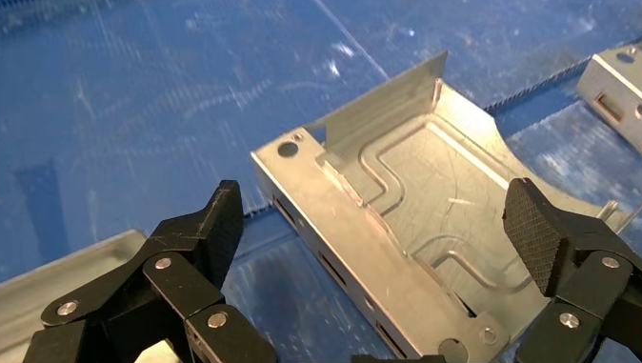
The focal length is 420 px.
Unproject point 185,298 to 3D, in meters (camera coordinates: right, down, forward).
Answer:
(-0.030, 0.026, 0.095)

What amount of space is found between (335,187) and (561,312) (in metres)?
0.084

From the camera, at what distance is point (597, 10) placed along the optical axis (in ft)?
0.837

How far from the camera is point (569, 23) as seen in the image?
24.8 cm

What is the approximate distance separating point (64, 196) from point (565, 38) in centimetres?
28.2

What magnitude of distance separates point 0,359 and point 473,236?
174mm

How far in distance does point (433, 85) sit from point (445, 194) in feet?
0.199

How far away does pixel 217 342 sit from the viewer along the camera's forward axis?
3.21 inches

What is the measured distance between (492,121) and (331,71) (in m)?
0.091

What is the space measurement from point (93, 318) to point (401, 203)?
118 millimetres

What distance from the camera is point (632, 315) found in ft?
0.313

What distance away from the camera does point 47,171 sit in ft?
0.641

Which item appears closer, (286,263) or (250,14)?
(286,263)

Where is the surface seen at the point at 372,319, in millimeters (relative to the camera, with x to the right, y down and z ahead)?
(18, 46, 139)

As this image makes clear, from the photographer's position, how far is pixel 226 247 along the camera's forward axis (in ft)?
0.458

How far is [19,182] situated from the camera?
0.193 meters

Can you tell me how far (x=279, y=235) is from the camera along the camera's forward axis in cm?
17.3

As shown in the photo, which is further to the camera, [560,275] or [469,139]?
[469,139]

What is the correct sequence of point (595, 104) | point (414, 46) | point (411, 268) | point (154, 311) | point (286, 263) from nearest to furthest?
point (154, 311)
point (411, 268)
point (286, 263)
point (595, 104)
point (414, 46)

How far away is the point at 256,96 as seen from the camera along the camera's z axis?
21.9 centimetres

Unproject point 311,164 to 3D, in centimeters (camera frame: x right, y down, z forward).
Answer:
(-0.3, -0.7, 15.7)

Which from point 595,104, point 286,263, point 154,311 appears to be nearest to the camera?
point 154,311

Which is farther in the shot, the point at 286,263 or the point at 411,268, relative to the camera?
the point at 286,263
